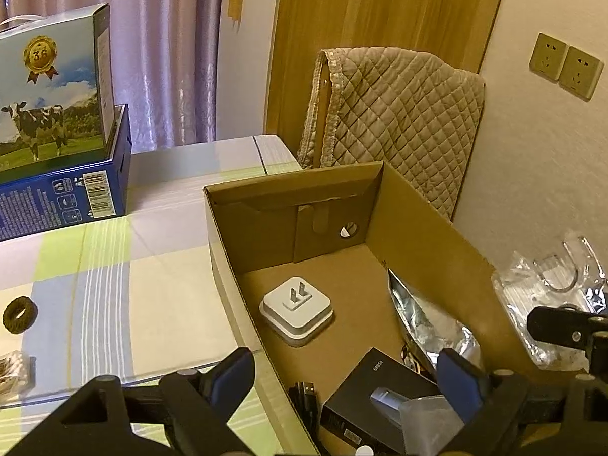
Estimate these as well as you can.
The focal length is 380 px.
which way must the cardboard box located at (45, 90) travel sideways to end up centred in the photo? Answer: Right
Right or left? Which way must the blue box located at (86, 192) be moved for it to appear horizontally centred in the photo? Answer: Right
Is the white charger over 80 millimetres across? Answer: No
right or left: where does the white charger have to go to get to the cardboard box located at (45, 90)? Answer: Left
In the frame, which way do you look from the blue box located at (86, 192) to find the cardboard box located at (45, 90): down or up? Answer: Up
When the blue box located at (86, 192) is moved to the white charger, is the motion up or down in the image? Answer: Down
